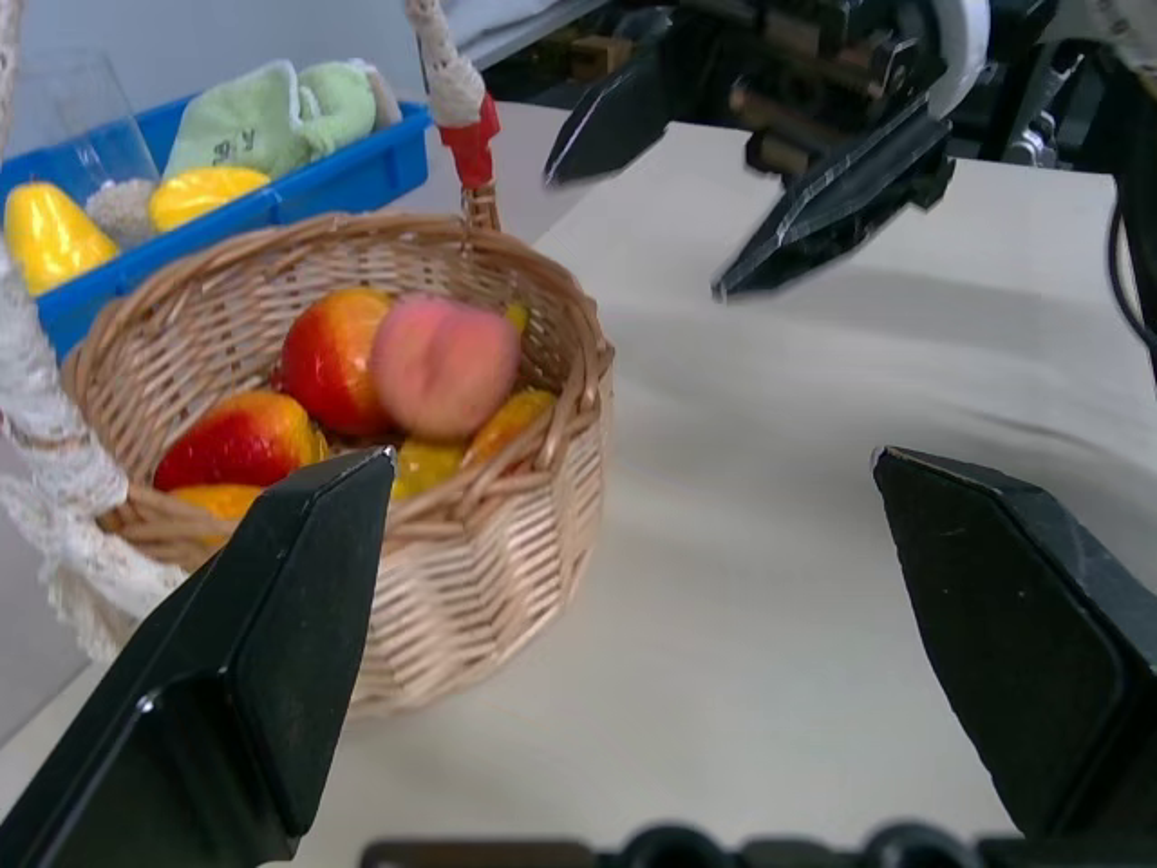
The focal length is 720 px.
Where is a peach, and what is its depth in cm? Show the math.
Position in the image: (443, 360)
Endpoints: (371, 357), (512, 385)
Size in the image = √((512 - 371)² + (385 - 357)²) = 144 px
Actual size ≈ 5.9 cm
Depth = focal length × actual size / size in the image = 720 × 5.9 / 144 = 29.5 cm
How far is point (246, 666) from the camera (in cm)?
6.0
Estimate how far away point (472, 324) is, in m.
0.289
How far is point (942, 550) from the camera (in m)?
0.086
